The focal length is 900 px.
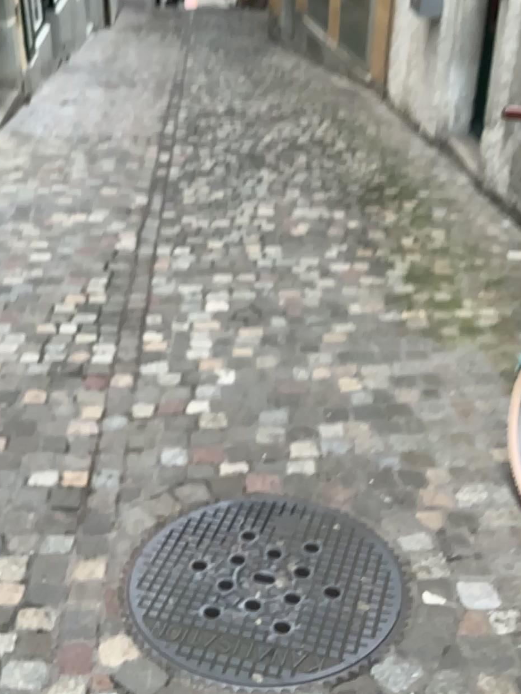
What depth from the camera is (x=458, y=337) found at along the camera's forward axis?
11.8ft

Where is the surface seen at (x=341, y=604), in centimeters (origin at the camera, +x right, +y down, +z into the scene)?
(19, 63, 226)

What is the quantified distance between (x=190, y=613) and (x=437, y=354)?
1.63 metres

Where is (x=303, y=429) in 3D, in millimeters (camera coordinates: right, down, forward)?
(141, 270, 2996)

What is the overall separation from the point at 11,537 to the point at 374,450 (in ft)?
3.71

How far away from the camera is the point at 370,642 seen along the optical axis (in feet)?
7.02

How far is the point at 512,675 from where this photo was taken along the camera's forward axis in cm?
203

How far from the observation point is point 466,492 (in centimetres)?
265

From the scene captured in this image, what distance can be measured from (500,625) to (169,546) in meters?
0.85

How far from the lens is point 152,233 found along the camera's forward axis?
4726 mm

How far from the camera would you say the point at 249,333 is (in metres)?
3.65

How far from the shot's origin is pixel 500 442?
9.43ft

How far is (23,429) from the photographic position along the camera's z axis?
9.65ft

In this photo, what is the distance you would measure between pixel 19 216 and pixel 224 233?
1155 millimetres

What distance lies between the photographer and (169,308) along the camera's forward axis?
3872mm

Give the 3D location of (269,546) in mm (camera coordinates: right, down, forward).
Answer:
(25, 531, 2457)

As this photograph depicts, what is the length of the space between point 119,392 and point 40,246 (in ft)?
5.30
